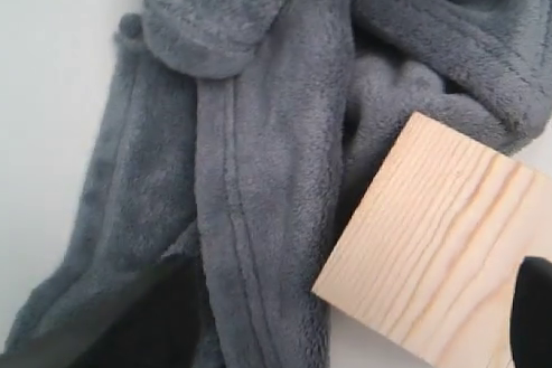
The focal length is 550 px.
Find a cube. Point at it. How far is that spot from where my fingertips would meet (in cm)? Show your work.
Where the fingertips would meet: pixel (355, 324), depth ≈ 12.0 cm
Cube: pixel (462, 261), depth ≈ 20.4 cm
Forward = object depth − fingertip depth = 20.4 − 12.0 = 8.4 cm
Right of the fingertips ≈ 4.1 cm
Down from the fingertips ≈ 0.0 cm
Straight-line distance = √(forward² + right² + down²) = √(8.4² + 4.1² + 0.0²) = 9.3 cm
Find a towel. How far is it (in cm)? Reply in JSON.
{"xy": [271, 147], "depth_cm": 25.2}
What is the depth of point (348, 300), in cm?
20.6
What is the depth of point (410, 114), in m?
0.23
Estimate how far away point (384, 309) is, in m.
0.20
